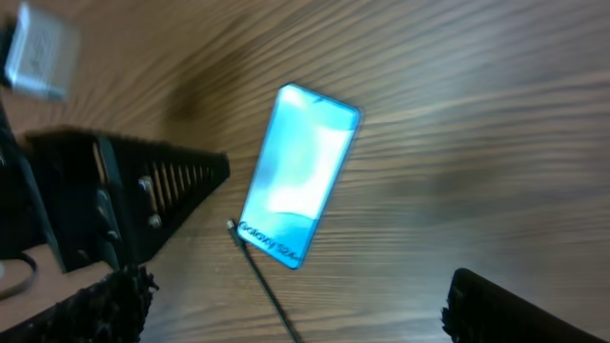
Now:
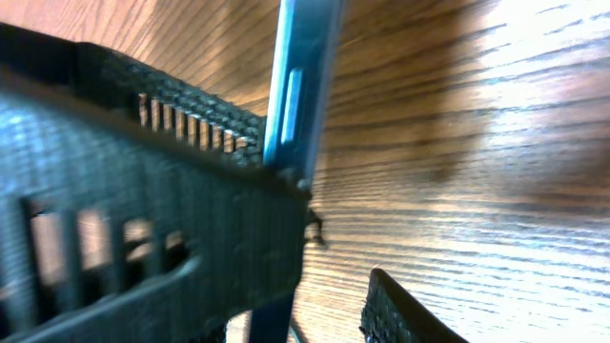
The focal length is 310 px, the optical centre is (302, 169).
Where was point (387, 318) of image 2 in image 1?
on the gripper
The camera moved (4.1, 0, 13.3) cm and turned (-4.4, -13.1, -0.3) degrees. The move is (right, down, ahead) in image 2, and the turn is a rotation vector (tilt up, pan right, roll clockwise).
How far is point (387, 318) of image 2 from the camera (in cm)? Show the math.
Same point in image 1: it moves with the camera, so can't triangulate
Depth by eye ≈ 7.5 cm
